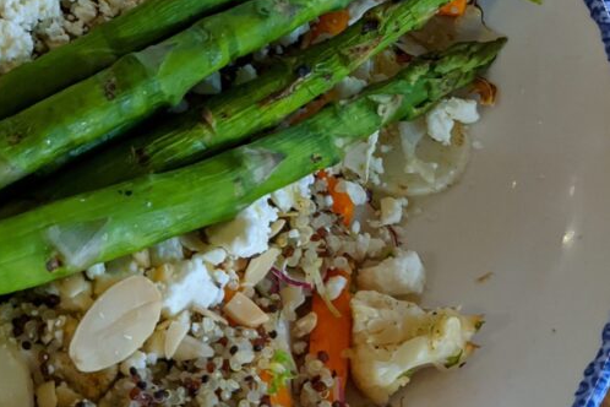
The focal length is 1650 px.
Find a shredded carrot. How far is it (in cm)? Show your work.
Pixel: (333, 334)
Edges: (331, 272), (338, 401)
Size in pixels = √((338 − 331)² + (401 − 272)²) = 129 px
True size ≈ 2.8 cm
Depth = focal length × true size / size in pixels = 1650 × 2.8 / 129 = 35.8 cm
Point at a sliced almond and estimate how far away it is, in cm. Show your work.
Pixel: (116, 324)
Edges: (77, 368), (152, 285)
Size in pixels = √((152 − 77)² + (368 − 285)²) = 112 px
True size ≈ 2.3 cm
Depth = focal length × true size / size in pixels = 1650 × 2.3 / 112 = 33.9 cm
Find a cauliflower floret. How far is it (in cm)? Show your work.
Pixel: (403, 342)
Edges: (352, 352), (480, 325)
Size in pixels = √((480 − 352)² + (352 − 325)²) = 131 px
True size ≈ 2.8 cm
Depth = focal length × true size / size in pixels = 1650 × 2.8 / 131 = 35.3 cm
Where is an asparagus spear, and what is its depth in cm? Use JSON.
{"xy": [39, 130], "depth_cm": 33.3}
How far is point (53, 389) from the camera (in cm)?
33.7
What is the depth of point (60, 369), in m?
0.338
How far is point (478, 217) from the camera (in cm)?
38.0
